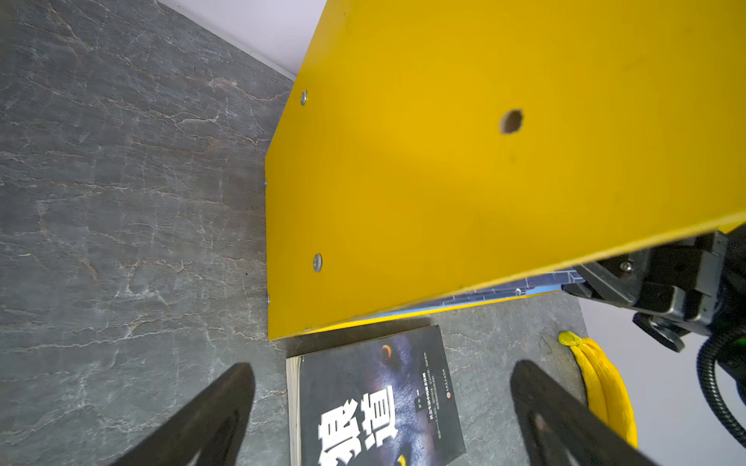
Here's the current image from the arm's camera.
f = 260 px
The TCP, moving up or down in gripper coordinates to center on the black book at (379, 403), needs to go 8 inches down.
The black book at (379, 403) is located 9 inches from the end effector's fingertips.
